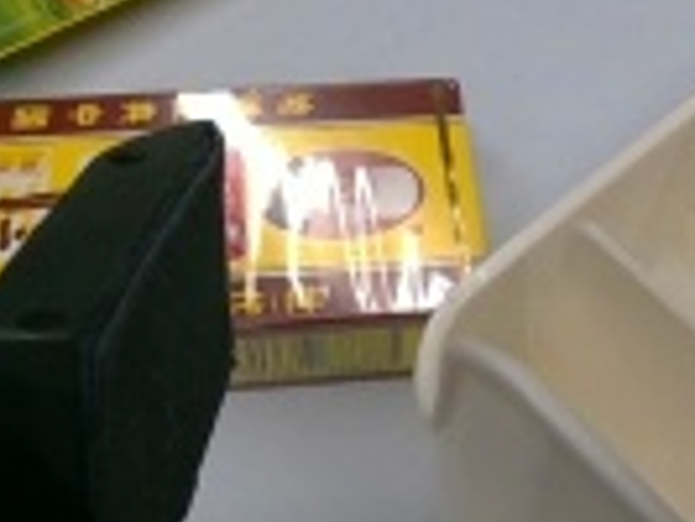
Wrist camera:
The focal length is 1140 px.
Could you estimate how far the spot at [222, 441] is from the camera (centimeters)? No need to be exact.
About 22 centimeters.
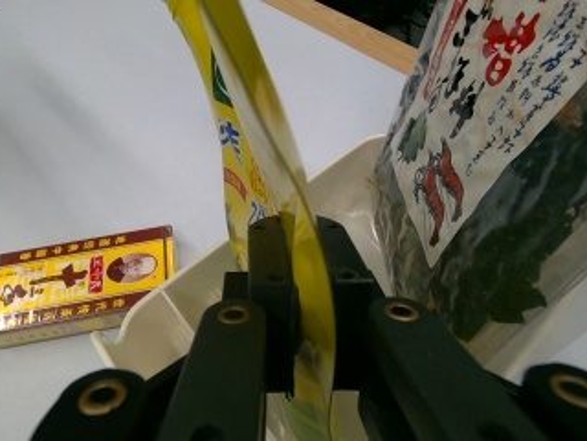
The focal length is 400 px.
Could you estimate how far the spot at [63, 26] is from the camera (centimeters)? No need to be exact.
About 46 centimeters.
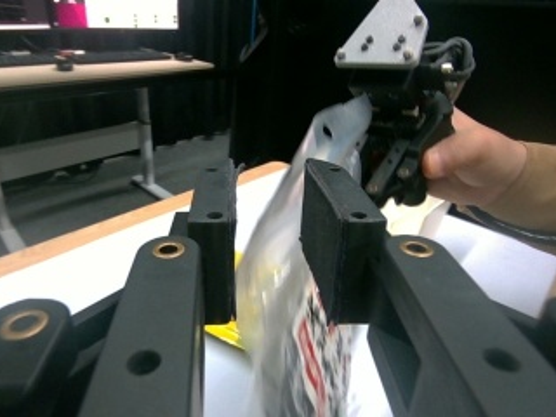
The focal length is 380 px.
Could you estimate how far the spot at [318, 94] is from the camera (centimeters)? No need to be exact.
About 151 centimeters.
